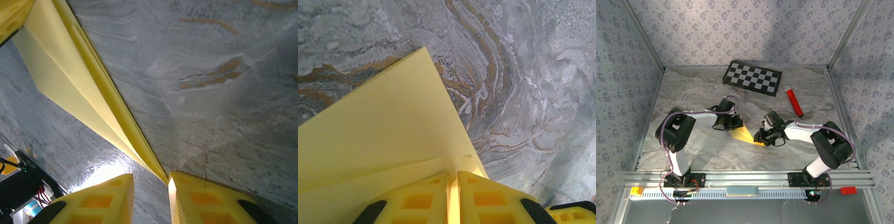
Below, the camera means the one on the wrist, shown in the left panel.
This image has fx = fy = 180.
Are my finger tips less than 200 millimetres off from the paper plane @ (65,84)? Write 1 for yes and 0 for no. 1
